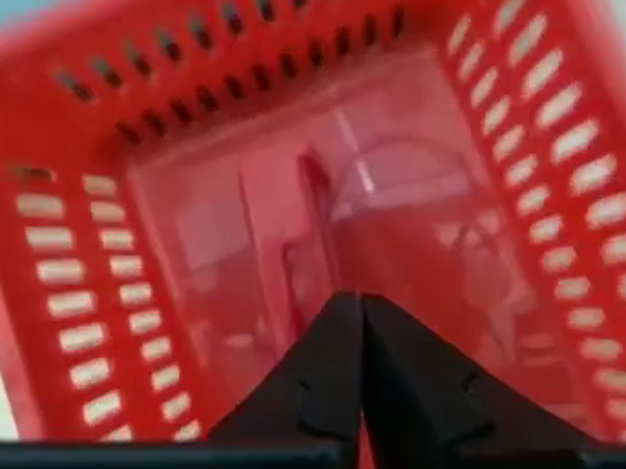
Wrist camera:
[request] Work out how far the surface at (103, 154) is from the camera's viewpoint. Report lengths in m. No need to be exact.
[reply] ~0.14m
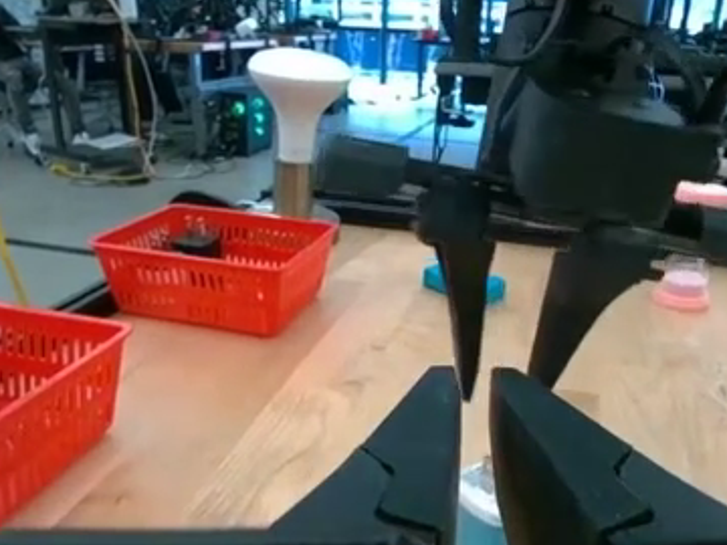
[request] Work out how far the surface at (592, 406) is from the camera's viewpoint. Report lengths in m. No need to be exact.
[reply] ~0.38m
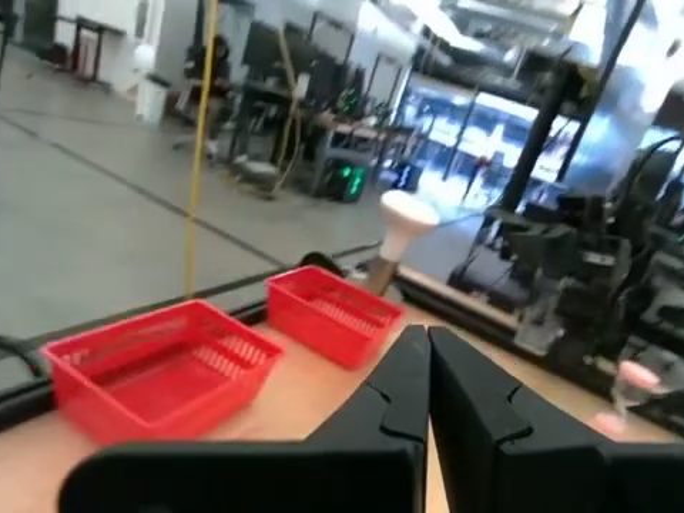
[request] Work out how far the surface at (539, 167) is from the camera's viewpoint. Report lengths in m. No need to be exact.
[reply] ~1.14m
